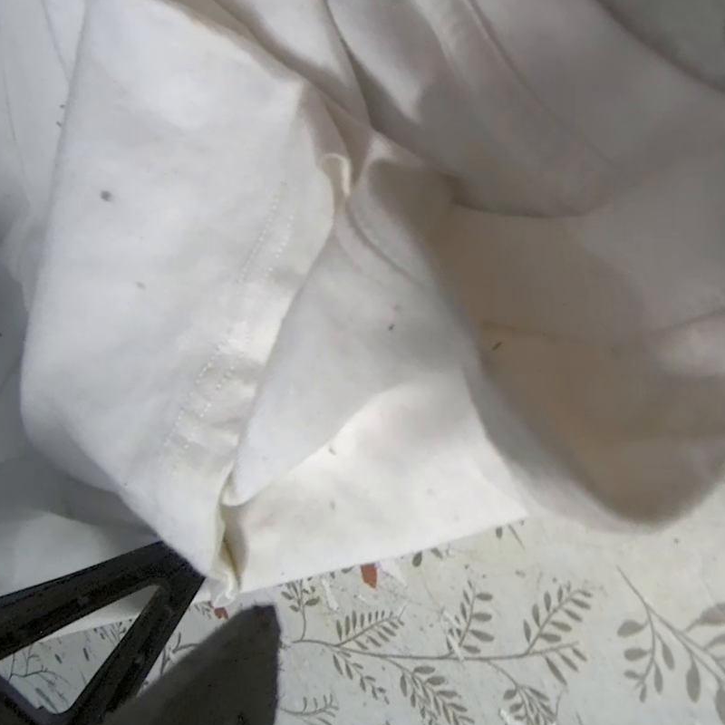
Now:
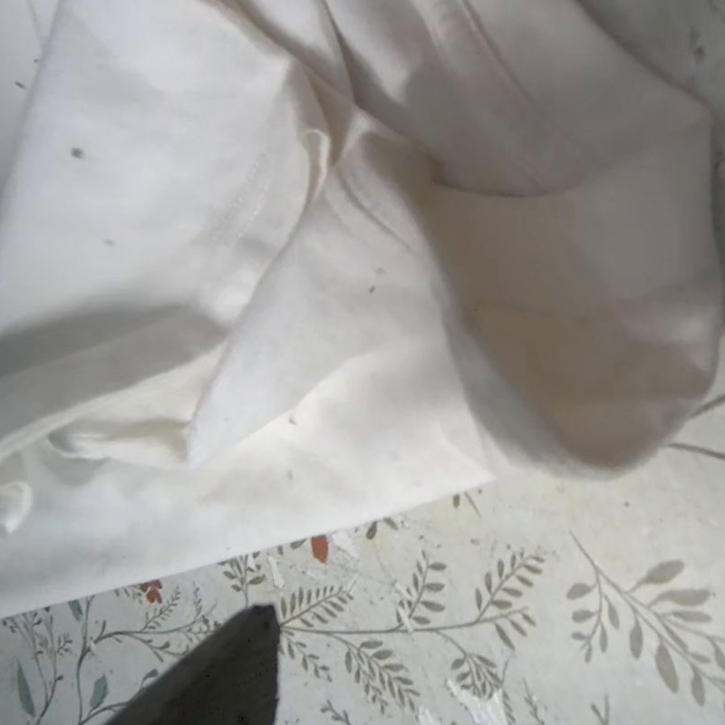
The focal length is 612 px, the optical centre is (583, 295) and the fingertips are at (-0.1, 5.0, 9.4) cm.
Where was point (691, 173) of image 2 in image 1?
out of view
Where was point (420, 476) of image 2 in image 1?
[457, 510]
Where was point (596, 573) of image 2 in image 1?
[647, 611]
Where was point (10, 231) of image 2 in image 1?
[52, 275]
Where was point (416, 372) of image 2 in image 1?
[443, 408]
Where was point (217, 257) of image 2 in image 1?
[245, 293]
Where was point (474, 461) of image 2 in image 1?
[510, 497]
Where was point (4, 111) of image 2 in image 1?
[46, 151]
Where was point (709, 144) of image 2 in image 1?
out of view
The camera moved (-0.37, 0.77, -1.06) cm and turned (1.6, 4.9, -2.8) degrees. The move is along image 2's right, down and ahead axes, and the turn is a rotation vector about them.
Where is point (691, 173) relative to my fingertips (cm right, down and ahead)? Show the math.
Match in image 1: out of view, so can't triangulate
Estimated depth ~ 10.9 cm
Right of the camera ~ 1.9 cm
Down from the camera ~ -2.0 cm
Offset = (right, down, depth) - fingertips = (1.9, -2.0, 10.9) - (-0.1, 5.0, 9.4) = (2.0, -7.0, 1.5) cm
Is that point where the fingertips would close? no
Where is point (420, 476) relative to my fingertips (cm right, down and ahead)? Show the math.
Match in image 1: (457, 510)
Lens distortion: small
Corrected for the turn = (457, 510) rotated by (-1.6, -4.9, 2.8) degrees = (388, 527)
Disparity in y = 527 - 476 = 51 px
Pixels from centre = 527 - 295 = 232 px
Depth = (focal length * move down - pixels from centre * move ahead) / disparity = (612 * 0.77 - 232 * (-1.06)) / 51 = (471.24 - (-245.92)) / 51 = 717.16 / 51 = 14.1 cm
Right of the camera ~ -3.8 cm
Down from the camera ~ 3.9 cm
Offset = (right, down, depth) - fingertips = (-3.8, 3.9, 14.1) - (-0.1, 5.0, 9.4) = (-3.7, -1.1, 4.7) cm
Is that point where the fingertips would close? no
